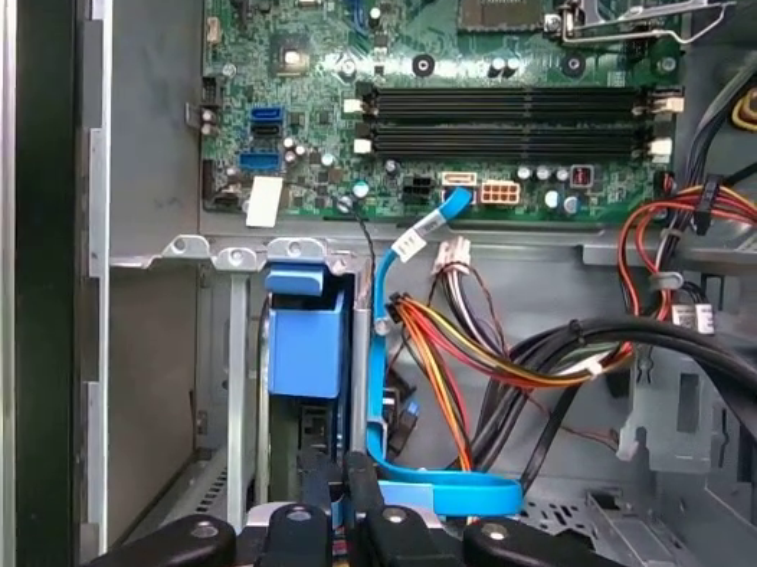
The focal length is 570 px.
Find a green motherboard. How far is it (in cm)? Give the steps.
Location: (390, 65)
Opposite edges: (205, 64), (681, 64)
Size in pixels = 681 - 205 = 476 px
Real size ≈ 24.6 cm
Distance = focal length × real size / size in pixels = 570 × 24.6 / 476 = 29.5 cm
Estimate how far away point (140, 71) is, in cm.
24.8
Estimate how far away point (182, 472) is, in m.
0.301
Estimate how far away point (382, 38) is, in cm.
30.2
